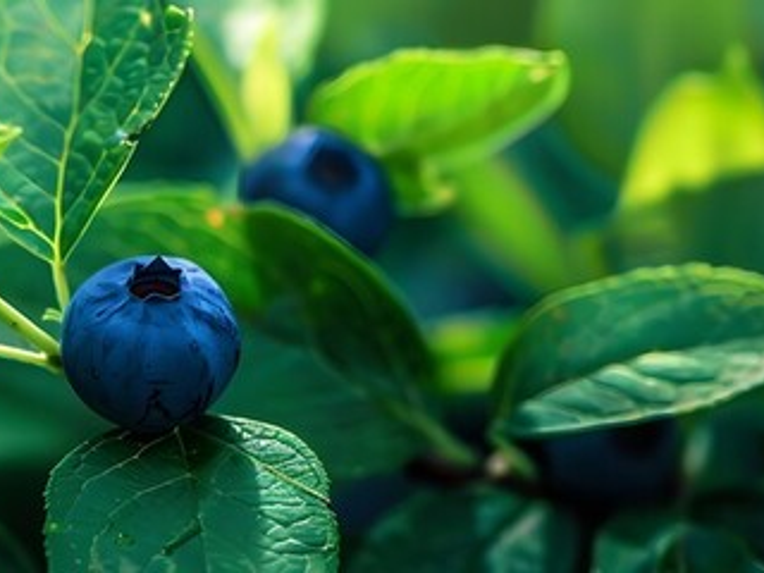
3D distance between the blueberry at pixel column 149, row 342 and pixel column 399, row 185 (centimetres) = 5.8
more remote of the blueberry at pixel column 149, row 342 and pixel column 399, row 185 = pixel column 399, row 185
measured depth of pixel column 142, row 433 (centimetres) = 20.1
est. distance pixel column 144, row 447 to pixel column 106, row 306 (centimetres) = 1.0
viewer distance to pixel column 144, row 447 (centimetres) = 19.9
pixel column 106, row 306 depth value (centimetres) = 19.7
